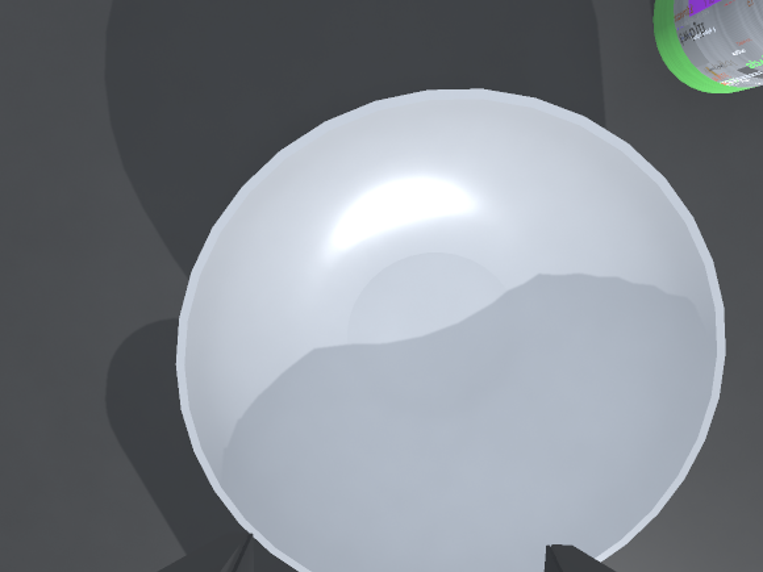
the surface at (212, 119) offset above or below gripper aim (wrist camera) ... 0.11 metres up
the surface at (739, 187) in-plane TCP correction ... 0.15 metres right, 0.09 metres up
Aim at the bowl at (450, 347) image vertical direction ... Up
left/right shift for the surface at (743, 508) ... 0.18 metres right
